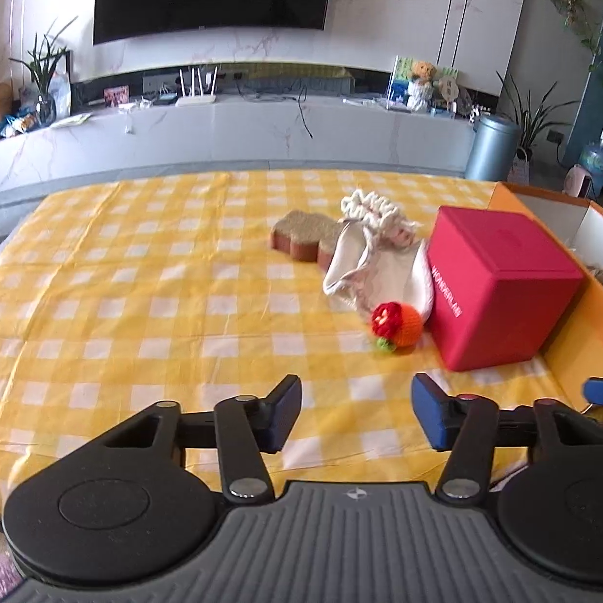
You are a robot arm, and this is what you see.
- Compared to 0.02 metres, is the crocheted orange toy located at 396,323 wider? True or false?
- true
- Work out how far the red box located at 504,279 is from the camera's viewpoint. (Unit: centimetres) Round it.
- 26 centimetres
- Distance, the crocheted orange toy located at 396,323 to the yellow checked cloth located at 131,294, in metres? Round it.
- 0.28 metres
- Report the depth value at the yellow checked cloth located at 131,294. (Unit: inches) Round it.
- 13 inches
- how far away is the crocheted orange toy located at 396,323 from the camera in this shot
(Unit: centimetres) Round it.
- 32 centimetres
